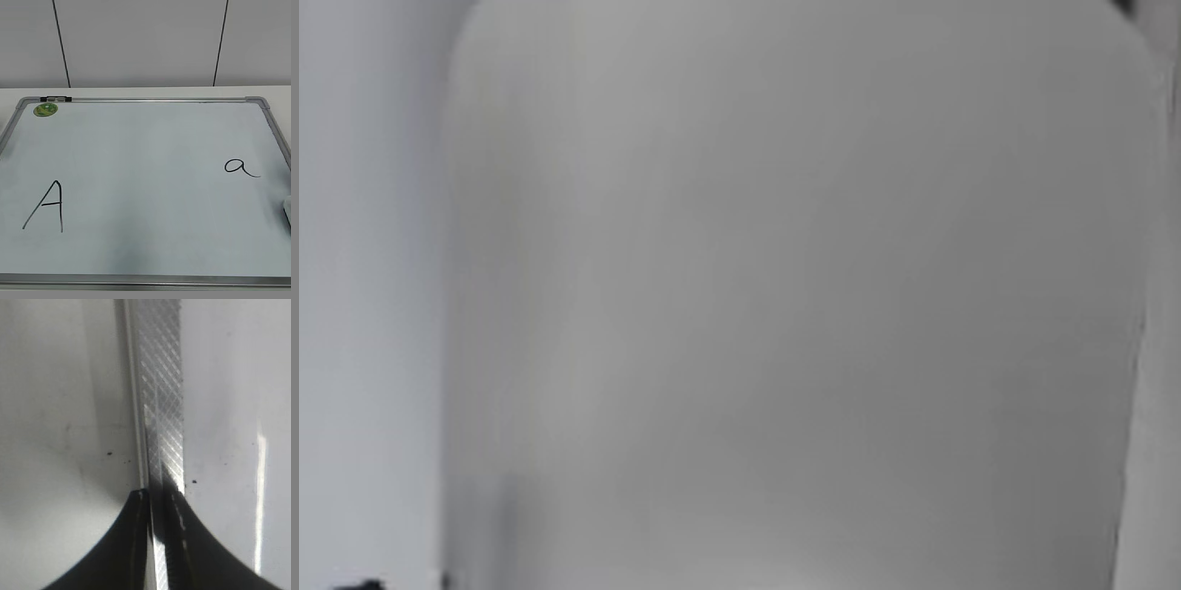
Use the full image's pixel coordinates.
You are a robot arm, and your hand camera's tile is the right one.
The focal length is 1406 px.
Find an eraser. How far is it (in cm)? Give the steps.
Pixel: (794, 519)
Endpoints: (444, 521), (1117, 529)
Size in pixels = √((1117 − 444)² + (529 − 521)²) = 673 px
Physical size ≈ 6.6 cm
Depth = focal length × physical size / size in pixels = 1406 × 6.6 / 673 = 13.8 cm
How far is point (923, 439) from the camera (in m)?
0.13
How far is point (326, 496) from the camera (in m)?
0.17
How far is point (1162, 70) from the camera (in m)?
0.15
